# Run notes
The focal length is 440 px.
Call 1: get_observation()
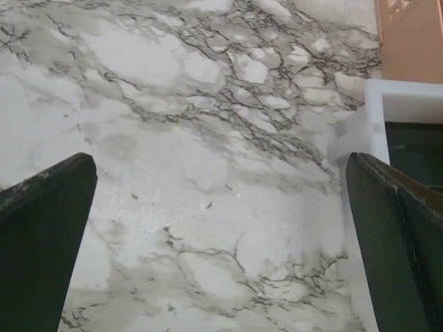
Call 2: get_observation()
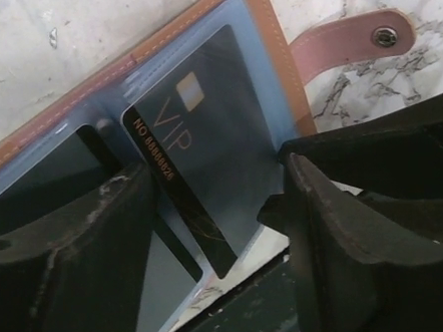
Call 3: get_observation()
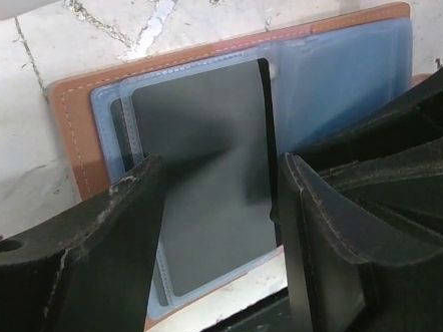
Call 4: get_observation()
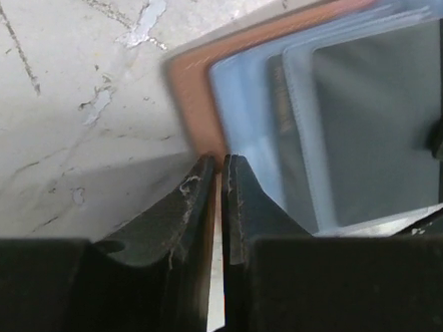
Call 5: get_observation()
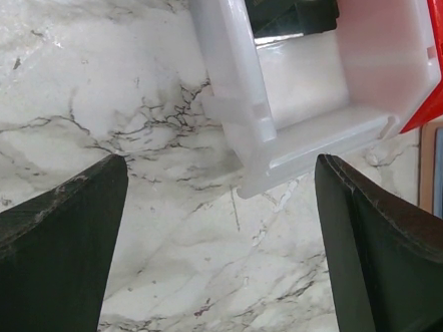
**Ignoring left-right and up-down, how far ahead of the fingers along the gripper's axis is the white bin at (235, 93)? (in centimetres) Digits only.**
6.6

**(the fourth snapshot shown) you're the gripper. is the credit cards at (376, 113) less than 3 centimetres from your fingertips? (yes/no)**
no

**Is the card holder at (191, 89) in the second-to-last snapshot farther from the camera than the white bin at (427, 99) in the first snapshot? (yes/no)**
no

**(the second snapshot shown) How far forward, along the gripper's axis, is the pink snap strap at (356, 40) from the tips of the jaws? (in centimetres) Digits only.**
5.9

